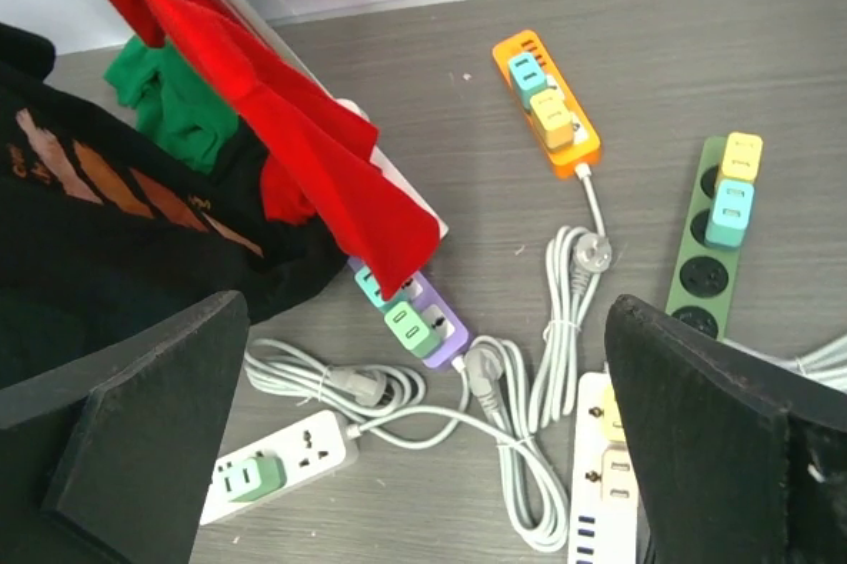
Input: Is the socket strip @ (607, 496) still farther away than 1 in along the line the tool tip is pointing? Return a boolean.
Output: True
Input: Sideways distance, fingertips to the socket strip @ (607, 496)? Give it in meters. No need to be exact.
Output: right: 0.14
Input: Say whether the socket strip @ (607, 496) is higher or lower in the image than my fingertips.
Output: Lower
